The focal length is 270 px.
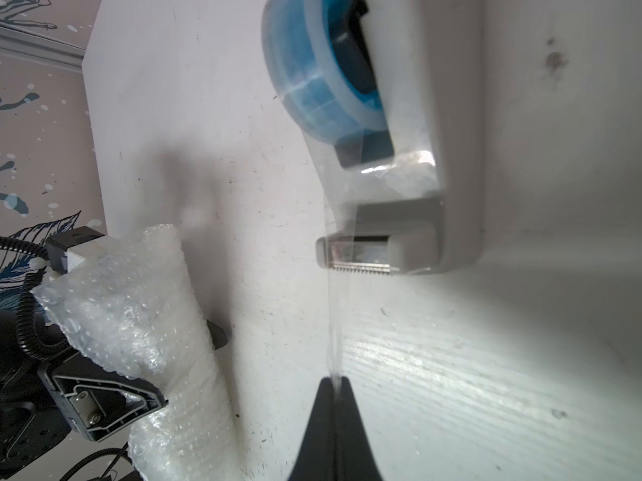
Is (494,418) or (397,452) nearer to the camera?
(494,418)

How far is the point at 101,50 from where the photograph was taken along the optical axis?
47.0 centimetres

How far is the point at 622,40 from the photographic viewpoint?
0.067 meters

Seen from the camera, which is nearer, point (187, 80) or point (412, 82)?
point (412, 82)

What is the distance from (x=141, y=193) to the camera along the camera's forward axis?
411 millimetres

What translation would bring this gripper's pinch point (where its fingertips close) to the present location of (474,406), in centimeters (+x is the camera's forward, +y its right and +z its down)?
(1.4, 5.8, 1.4)

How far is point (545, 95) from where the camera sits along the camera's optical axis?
3.12 inches

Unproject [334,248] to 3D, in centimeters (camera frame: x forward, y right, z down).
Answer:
(9.5, 0.5, 0.3)

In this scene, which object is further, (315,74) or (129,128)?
(129,128)

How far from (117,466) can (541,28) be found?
2.510ft

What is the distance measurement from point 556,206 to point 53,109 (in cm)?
89.2

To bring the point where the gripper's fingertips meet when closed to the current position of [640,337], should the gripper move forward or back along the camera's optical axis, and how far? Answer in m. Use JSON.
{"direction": "back", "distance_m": 0.023}

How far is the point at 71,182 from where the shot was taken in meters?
0.649

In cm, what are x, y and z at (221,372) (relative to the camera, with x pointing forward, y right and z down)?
(26.1, -9.3, 11.6)

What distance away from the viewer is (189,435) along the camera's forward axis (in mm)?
229

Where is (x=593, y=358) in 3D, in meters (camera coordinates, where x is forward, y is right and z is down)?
(0.081, 0.086, 0.035)

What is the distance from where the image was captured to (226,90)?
208 millimetres

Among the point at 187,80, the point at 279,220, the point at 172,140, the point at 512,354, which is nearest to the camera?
the point at 512,354

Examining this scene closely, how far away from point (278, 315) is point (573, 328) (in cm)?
16.3

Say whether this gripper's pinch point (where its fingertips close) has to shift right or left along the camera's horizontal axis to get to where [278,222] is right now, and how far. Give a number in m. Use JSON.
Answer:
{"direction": "left", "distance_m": 0.034}

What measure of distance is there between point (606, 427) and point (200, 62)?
1.020 ft

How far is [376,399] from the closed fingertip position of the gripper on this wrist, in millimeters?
64

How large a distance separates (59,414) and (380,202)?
382 millimetres

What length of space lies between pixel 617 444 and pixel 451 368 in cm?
5.0

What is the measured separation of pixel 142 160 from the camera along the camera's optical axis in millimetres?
386

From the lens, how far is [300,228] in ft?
0.554

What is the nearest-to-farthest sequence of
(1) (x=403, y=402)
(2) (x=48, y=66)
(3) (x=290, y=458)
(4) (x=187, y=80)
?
(1) (x=403, y=402)
(3) (x=290, y=458)
(4) (x=187, y=80)
(2) (x=48, y=66)
